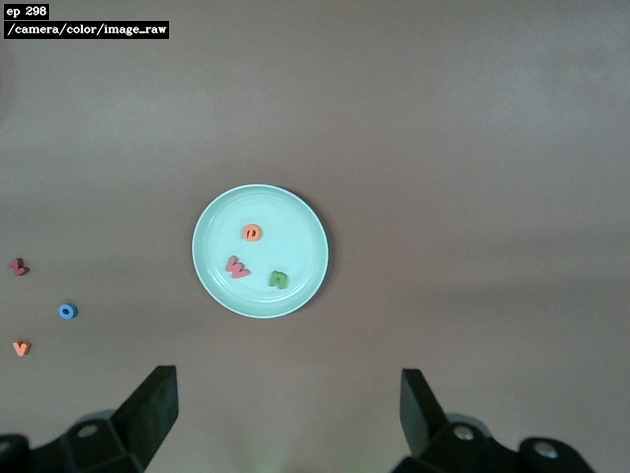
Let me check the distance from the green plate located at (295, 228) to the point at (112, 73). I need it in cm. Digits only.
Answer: 33.8
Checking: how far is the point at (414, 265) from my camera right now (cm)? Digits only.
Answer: 55.6
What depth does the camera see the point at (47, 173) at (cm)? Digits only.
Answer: 57.4
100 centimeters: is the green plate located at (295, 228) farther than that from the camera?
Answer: No.
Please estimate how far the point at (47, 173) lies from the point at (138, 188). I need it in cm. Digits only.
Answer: 14.5
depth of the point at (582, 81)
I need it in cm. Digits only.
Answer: 49.0
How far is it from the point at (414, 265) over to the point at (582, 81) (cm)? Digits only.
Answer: 32.3
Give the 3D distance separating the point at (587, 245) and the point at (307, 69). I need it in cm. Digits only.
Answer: 46.1
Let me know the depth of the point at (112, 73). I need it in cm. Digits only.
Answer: 53.5
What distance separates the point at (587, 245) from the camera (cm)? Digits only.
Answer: 53.0
